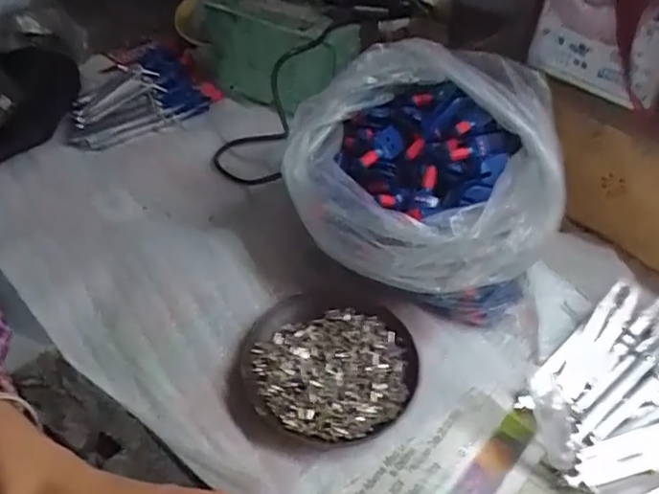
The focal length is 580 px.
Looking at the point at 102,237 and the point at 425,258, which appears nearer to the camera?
the point at 425,258

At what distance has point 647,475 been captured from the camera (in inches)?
13.91

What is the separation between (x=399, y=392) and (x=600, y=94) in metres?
0.314

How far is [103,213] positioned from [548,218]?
1.165 feet

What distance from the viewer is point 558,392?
39.1 centimetres

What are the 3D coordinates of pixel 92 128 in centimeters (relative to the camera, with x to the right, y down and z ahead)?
(-23.0, -11.5, 55.8)

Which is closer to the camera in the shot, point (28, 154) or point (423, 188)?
point (423, 188)

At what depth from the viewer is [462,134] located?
42.1cm

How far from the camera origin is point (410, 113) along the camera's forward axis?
0.446m

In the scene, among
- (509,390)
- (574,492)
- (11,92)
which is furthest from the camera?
(11,92)

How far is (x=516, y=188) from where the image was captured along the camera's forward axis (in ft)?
1.290

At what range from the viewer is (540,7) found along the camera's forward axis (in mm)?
496

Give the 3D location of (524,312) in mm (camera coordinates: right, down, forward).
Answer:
(147, 49, 433)

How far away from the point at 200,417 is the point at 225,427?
18 mm

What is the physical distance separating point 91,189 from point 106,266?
0.366ft

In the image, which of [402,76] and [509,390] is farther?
[402,76]

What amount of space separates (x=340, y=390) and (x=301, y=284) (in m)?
0.085

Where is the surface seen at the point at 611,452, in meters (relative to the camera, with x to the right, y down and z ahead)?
(0.176, 0.128, 0.359)

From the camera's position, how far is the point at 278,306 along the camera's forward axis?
0.421 m

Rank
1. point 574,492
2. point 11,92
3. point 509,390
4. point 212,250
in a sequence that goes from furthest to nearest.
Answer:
point 11,92, point 212,250, point 509,390, point 574,492

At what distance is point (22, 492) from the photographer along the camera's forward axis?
245 mm

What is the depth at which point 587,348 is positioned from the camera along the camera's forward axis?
1.365 ft

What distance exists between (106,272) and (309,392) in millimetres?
176
